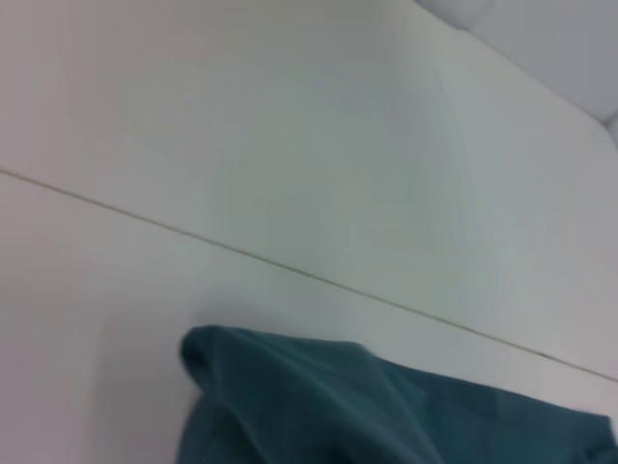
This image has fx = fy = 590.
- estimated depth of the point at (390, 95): 67.3cm.
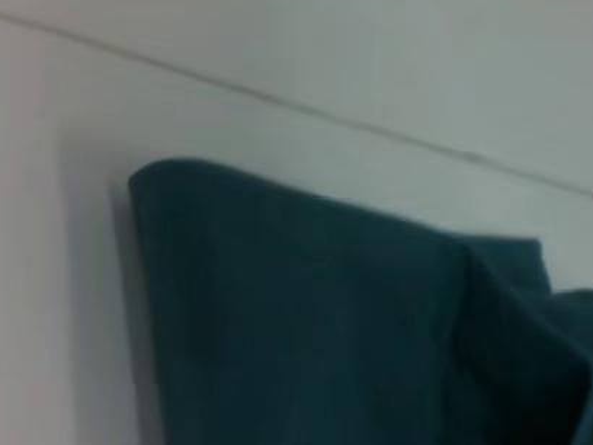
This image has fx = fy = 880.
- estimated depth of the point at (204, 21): 38.0cm.
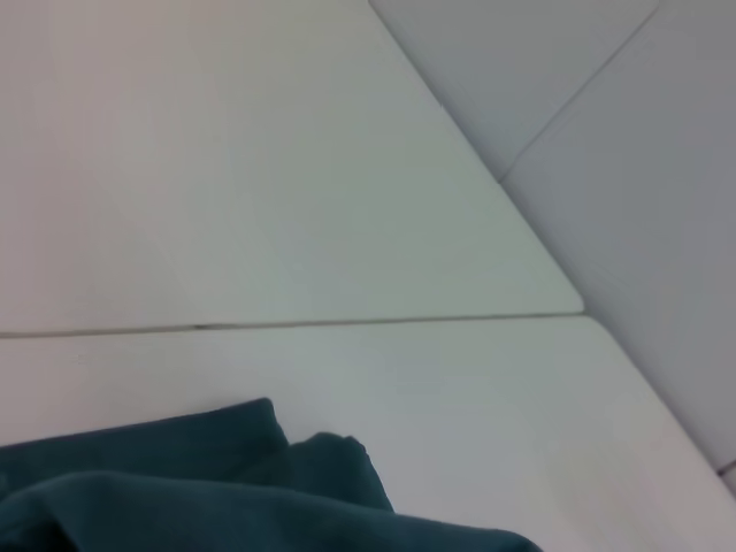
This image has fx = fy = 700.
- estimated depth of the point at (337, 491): 34.8cm.
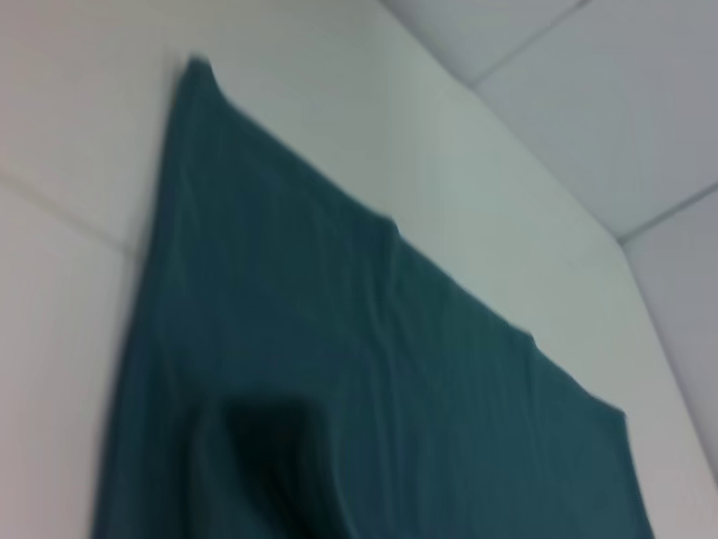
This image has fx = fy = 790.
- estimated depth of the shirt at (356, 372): 44.2cm.
